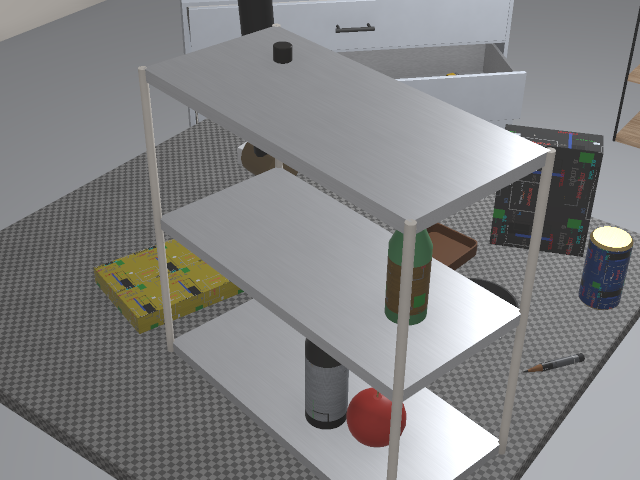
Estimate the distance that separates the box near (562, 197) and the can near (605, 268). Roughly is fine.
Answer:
17cm
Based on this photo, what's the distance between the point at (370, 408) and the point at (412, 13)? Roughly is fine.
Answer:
150cm
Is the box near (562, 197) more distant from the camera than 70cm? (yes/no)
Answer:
yes
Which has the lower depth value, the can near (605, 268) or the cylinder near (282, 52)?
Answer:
the cylinder
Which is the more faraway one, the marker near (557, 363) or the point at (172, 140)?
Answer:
the point at (172, 140)
